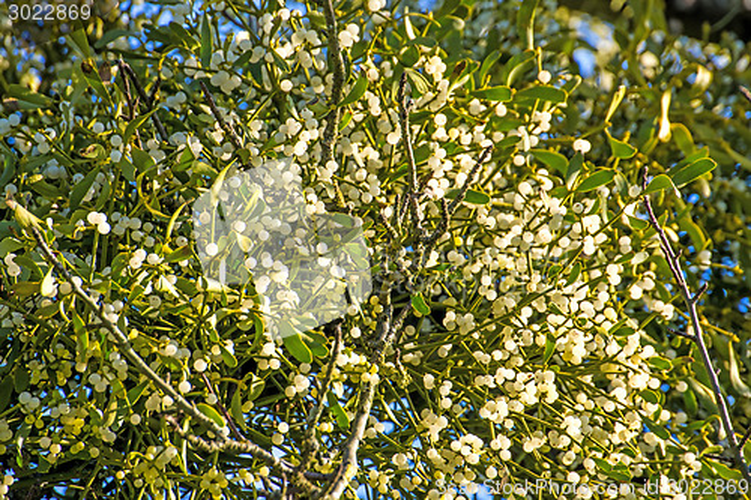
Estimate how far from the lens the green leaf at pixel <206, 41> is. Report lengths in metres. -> 0.775m
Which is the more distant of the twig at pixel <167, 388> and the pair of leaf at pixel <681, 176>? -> The pair of leaf
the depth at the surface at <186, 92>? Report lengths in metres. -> 0.845m
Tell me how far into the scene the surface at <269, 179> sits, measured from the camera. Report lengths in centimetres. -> 75.6cm
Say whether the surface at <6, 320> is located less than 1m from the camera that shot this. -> Yes
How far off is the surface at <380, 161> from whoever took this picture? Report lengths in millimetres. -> 804mm
